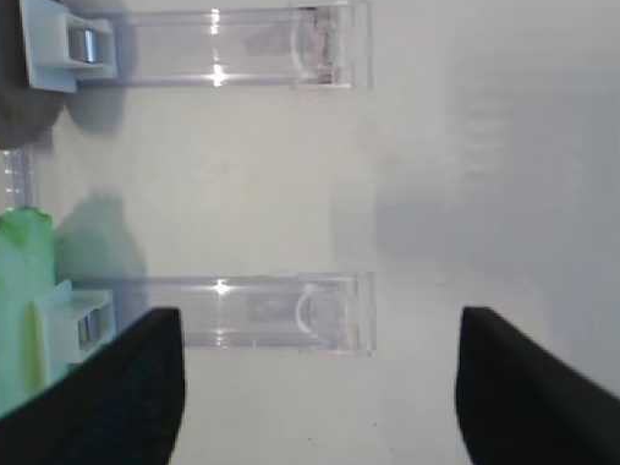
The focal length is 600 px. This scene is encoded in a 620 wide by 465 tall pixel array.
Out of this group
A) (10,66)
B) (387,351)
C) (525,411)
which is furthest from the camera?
(387,351)

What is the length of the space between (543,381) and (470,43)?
0.21m

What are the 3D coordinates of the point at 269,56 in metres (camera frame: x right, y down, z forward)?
(-0.018, -0.081, 0.274)

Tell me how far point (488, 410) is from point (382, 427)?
20.5cm

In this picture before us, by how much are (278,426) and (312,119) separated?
153 mm

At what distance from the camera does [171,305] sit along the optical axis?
0.30m

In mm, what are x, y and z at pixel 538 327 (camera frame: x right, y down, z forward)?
(108, 45, 282)

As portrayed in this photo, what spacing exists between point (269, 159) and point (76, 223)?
10.1 centimetres

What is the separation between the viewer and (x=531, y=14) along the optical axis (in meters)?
0.26

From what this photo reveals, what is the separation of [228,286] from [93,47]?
0.12m

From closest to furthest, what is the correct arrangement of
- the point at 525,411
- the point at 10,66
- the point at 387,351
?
the point at 525,411 → the point at 10,66 → the point at 387,351

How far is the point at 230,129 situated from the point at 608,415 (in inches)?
8.99

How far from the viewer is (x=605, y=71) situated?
0.857ft

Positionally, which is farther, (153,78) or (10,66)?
(153,78)

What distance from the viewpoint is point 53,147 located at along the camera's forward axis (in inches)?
11.43

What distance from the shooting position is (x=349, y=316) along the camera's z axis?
0.29 meters

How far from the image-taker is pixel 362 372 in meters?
0.29

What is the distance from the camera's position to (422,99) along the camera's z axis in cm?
27.0

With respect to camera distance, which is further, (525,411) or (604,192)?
(604,192)

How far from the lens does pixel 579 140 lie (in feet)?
0.88

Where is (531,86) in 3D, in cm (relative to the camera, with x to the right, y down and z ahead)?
(9.9, -6.5, 26.5)

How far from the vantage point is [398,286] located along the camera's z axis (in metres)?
0.28

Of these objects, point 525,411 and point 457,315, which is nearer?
point 525,411
